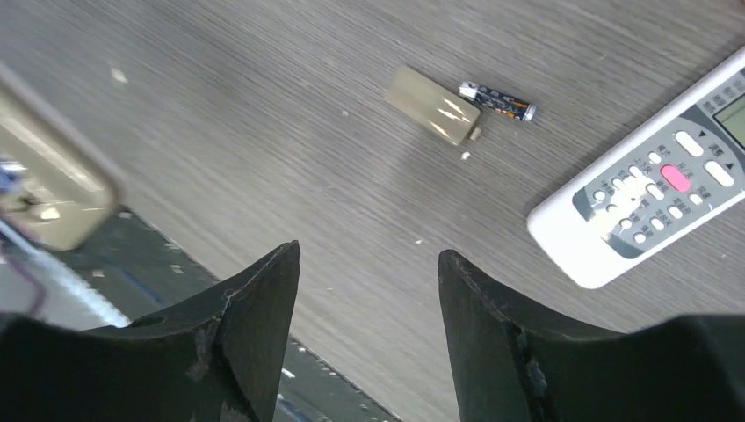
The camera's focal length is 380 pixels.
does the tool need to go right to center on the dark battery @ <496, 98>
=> Yes.
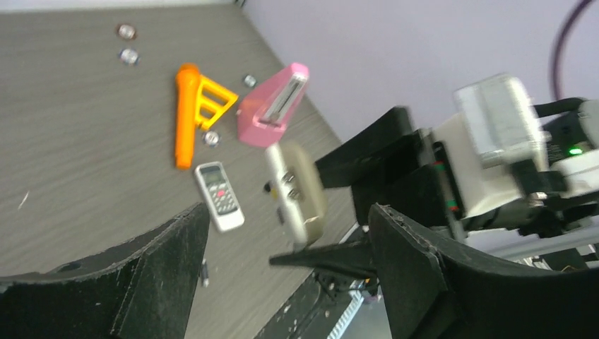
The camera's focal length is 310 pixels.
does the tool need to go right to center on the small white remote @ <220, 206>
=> No.
